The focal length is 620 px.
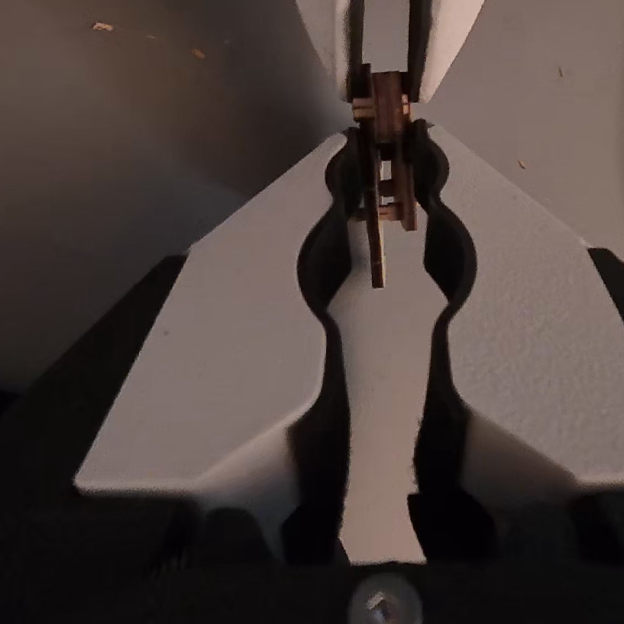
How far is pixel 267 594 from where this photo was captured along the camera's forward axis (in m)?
0.059

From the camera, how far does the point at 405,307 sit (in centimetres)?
17.1

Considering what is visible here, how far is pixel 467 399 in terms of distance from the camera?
0.074 meters

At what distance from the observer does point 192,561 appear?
68 mm

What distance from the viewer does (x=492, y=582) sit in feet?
0.185

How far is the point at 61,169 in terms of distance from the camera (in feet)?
0.488
